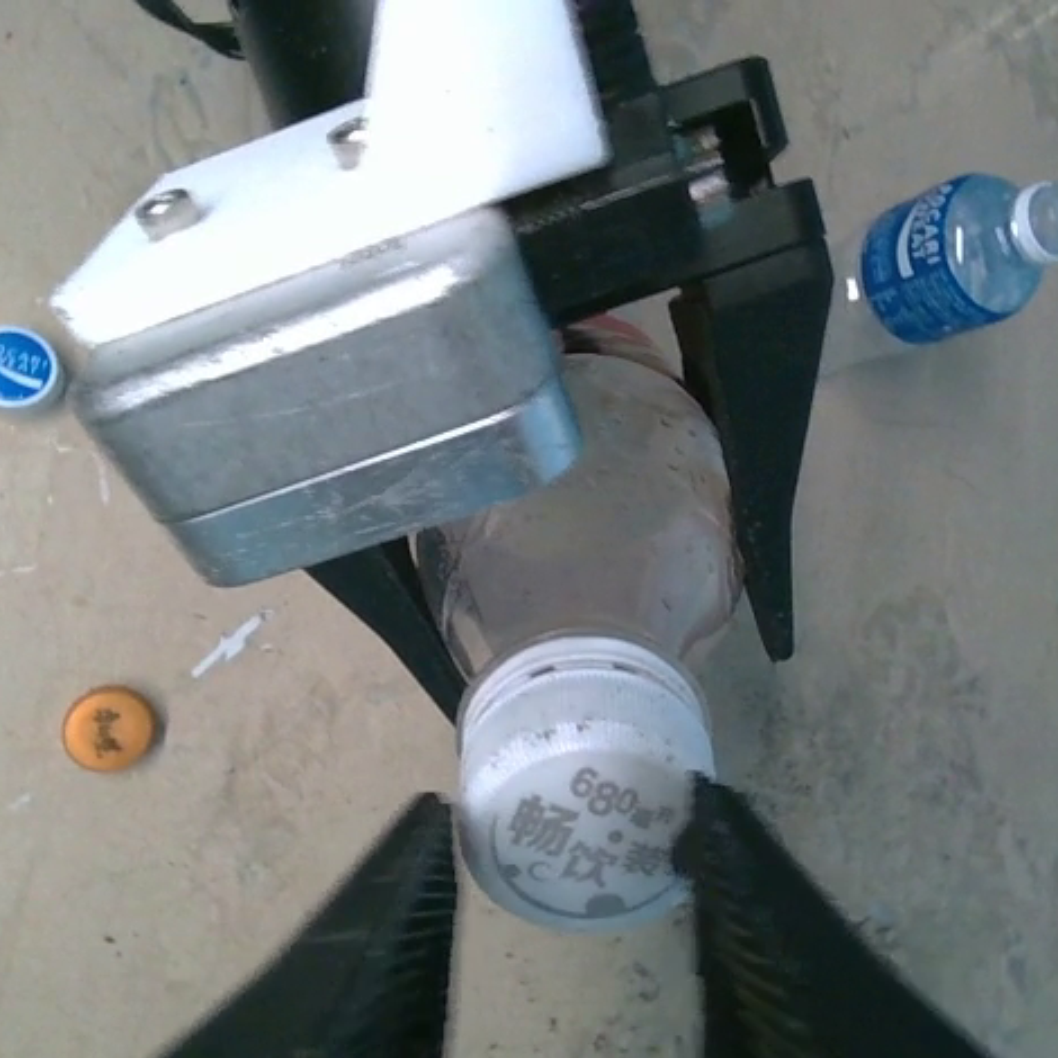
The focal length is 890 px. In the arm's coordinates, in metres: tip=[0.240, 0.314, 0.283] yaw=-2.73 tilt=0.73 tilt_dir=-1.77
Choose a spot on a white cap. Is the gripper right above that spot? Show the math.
White cap: pixel (584, 811)
Spot straight below the gripper: (562, 829)
Error right in the picture ≈ 0.002 m
Error up in the picture ≈ 0.002 m
Picture right, in the arm's axes = (cos(yaw), sin(yaw)) = (cos(-2.73), sin(-2.73)) = (-0.916, -0.400)
Picture up, in the arm's axes = (-sin(yaw), cos(yaw)) = (0.400, -0.916)
Move = error right · picture right + error up · picture up = 0.002 · (-0.916, -0.400) + 0.002 · (0.400, -0.916) = (-0.001, -0.003) m
New position = tip + move = (0.240, 0.314) + (-0.001, -0.003) = (0.239, 0.311) m
Distance to move = √((-0.001)² + (-0.003)²) = 0.003 m
Lined up (within 0.02 m)? 0.003 < 0.02, so yes
